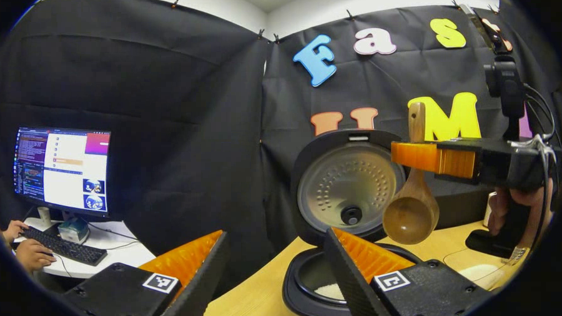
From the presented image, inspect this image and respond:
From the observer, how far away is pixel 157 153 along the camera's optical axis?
696 mm

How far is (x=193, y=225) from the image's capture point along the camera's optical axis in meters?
0.772

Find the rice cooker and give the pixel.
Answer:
[318, 306]

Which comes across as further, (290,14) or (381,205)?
(290,14)

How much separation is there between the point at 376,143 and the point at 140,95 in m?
0.819

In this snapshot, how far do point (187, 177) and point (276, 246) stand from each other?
1.928 ft

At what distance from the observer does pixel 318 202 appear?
0.338 metres

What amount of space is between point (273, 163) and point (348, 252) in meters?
0.883

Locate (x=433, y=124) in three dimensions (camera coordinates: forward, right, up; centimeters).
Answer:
(60.4, 59.9, 13.9)

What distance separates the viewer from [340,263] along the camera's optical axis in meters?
0.105

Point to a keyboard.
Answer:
(65,246)

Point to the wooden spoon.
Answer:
(411,206)

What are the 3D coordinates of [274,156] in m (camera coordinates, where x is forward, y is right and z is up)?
(0.973, -0.032, 0.008)

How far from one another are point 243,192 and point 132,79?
76.7 centimetres

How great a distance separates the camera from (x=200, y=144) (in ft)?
2.702

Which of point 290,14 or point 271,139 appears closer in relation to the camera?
point 271,139

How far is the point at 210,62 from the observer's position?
83.0 centimetres

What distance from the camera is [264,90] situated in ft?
3.488

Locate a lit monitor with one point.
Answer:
[62, 170]

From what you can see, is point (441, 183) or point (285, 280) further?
point (441, 183)

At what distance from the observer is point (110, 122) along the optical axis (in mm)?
529
